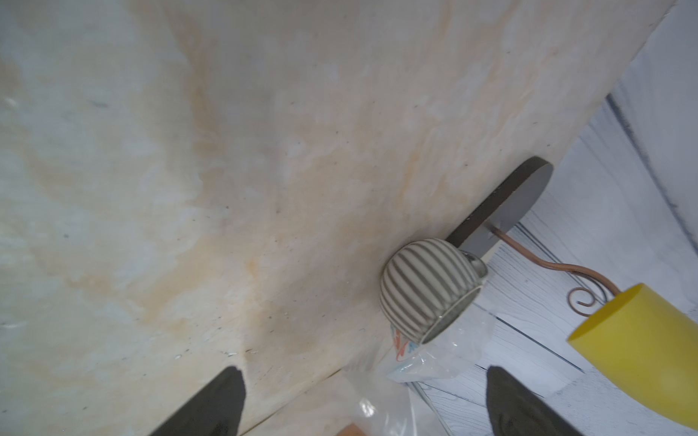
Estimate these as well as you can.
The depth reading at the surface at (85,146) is 4 inches.
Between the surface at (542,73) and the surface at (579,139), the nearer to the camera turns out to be the surface at (542,73).
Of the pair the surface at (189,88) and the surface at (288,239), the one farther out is the surface at (288,239).
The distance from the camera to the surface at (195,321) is 6 inches.
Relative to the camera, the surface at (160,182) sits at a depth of 4 inches.
